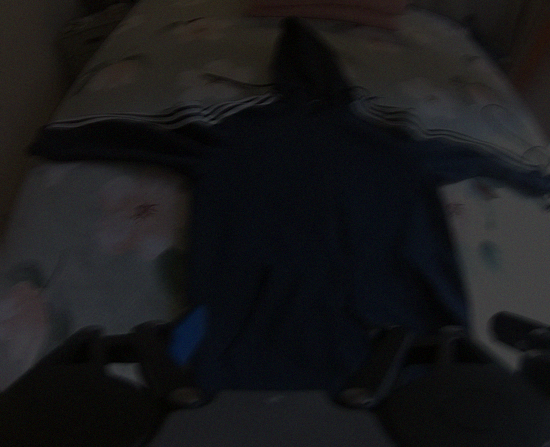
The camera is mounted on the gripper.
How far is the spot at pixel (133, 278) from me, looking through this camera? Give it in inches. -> 17.3 inches
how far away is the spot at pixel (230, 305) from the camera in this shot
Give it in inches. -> 16.7 inches
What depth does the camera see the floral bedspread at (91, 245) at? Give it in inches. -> 18.2 inches
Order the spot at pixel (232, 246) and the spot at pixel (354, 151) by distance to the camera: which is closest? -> the spot at pixel (232, 246)
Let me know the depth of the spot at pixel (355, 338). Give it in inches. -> 16.3 inches
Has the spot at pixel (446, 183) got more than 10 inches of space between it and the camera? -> yes
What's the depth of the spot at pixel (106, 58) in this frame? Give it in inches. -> 29.9 inches
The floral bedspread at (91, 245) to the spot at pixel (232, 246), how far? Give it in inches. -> 10.6 inches
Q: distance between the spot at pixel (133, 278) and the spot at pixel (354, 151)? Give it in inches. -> 19.3 inches
